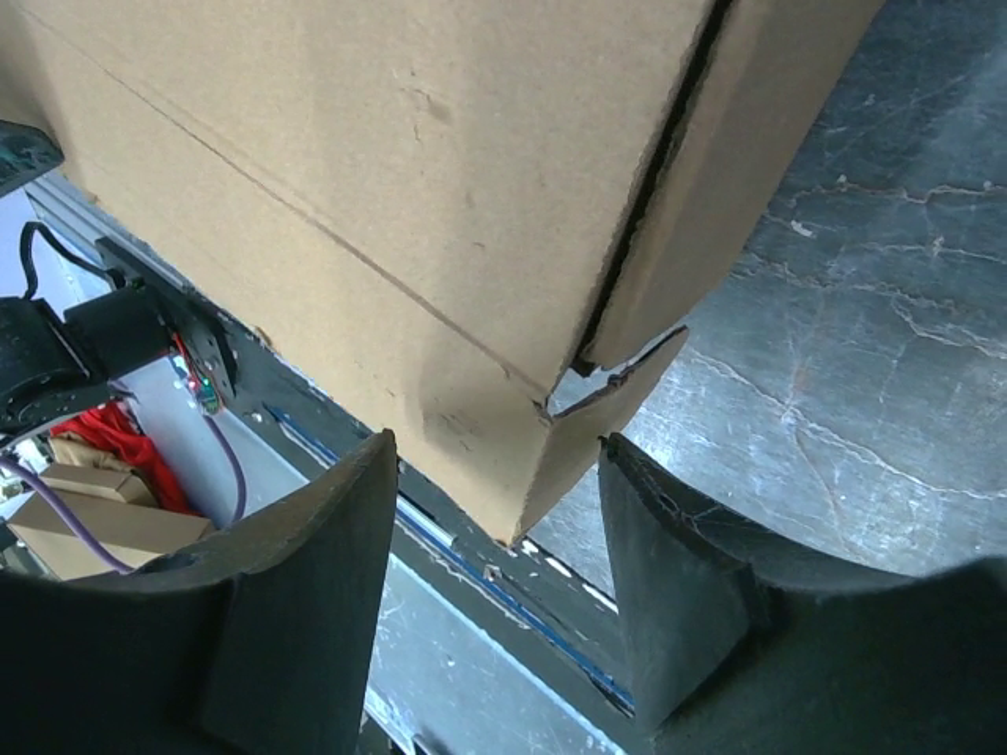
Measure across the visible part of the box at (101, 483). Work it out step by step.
Physical size ≈ 13.8 cm
Opposite edges: (44, 473), (148, 492)
Size in pixels = √((148 − 44)² + (492 − 473)²) = 106 px
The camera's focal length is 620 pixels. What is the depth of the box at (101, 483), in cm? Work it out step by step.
Distance = focal length × physical size ÷ size in pixels = 620 × 13.8 ÷ 106 = 80.7 cm
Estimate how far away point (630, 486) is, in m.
0.112
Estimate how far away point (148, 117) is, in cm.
16.3
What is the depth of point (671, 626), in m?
0.087
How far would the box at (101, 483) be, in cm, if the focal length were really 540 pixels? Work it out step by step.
Distance = focal length × physical size ÷ size in pixels = 540 × 13.8 ÷ 106 = 70.3 cm
